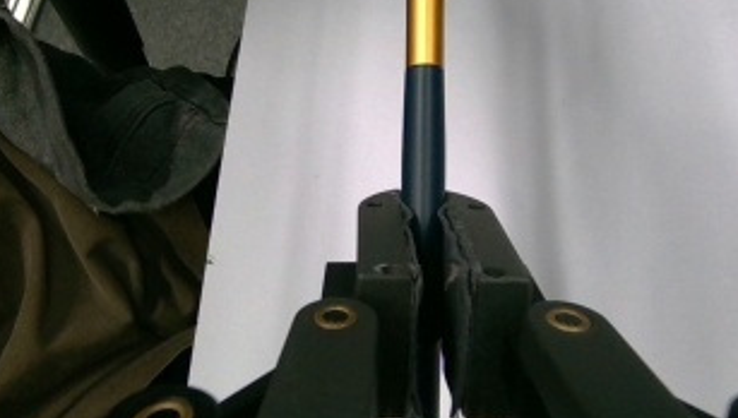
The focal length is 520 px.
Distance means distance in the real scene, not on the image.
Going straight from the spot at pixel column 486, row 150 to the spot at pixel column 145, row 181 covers 199mm.
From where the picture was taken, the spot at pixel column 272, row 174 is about 232mm away.
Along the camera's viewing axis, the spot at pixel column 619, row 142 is 223mm out.
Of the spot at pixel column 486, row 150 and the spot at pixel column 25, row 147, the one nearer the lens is the spot at pixel column 486, row 150.
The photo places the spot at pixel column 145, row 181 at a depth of 305mm.
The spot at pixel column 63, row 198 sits 290mm from the camera.
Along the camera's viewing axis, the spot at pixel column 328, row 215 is 222mm out.
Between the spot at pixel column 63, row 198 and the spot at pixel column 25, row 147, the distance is 33mm.
